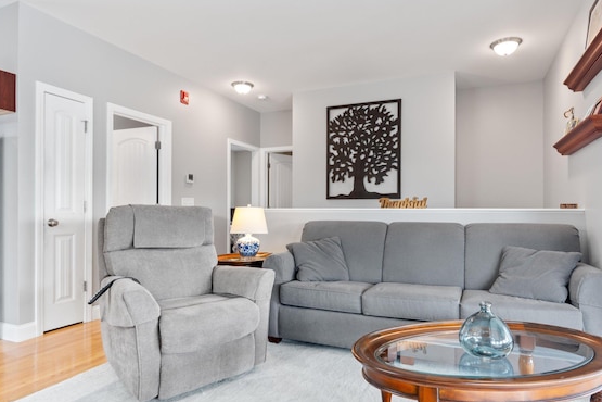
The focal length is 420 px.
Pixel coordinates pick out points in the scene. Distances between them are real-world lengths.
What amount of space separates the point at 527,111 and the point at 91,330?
17.2 ft

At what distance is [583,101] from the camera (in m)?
3.08

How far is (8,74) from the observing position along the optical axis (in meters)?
3.25

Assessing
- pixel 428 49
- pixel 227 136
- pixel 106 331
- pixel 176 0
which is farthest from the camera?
pixel 227 136

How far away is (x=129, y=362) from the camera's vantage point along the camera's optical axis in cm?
209

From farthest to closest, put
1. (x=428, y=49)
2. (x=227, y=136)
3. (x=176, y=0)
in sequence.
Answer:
1. (x=227, y=136)
2. (x=428, y=49)
3. (x=176, y=0)

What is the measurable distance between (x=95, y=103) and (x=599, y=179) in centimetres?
406

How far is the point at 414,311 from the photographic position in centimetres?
269

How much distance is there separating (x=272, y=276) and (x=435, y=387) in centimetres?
161

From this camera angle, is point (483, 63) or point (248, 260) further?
point (483, 63)

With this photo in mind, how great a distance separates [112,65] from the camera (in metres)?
4.08

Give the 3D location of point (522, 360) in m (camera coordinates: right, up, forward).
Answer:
(0.75, -0.54, 1.38)

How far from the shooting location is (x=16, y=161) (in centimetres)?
329

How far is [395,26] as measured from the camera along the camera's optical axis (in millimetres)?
3640

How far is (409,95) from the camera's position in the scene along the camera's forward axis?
4.92m

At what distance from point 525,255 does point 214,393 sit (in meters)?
2.17

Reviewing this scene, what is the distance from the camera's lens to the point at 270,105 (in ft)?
20.3

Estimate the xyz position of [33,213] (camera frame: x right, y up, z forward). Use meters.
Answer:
(-2.08, -0.10, 3.35)

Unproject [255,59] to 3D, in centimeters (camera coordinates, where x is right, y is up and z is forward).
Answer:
(-47, 147, 442)

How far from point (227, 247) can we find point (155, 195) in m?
1.38

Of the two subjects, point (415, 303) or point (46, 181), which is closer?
point (415, 303)

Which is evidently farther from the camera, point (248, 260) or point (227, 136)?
point (227, 136)

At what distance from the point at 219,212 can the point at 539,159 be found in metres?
4.04
